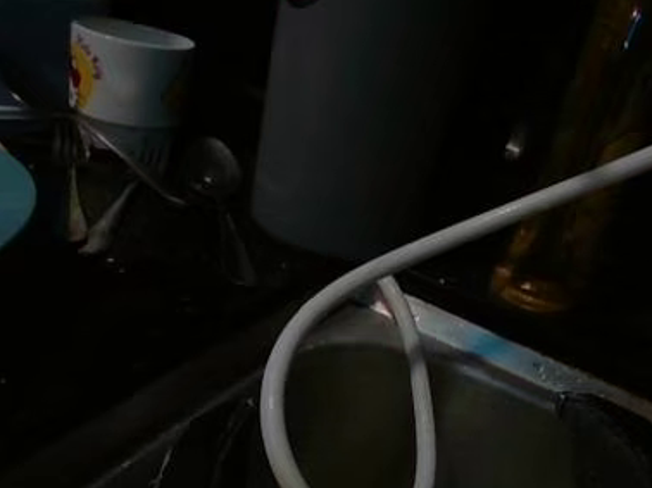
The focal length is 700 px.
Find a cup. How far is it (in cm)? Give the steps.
Position in the image: (126, 76)
Edge pixels: (71, 63), (185, 84)
Apparent size = sqrt((185 - 71)**2 + (84 - 63)**2) = 116 px
Physical size ~ 7.6 cm
Depth = focal length * physical size / apparent size = 700 * 7.6 / 116 = 45.9 cm
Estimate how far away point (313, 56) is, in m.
0.38
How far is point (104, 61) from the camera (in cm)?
46.3
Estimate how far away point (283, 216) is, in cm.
42.8
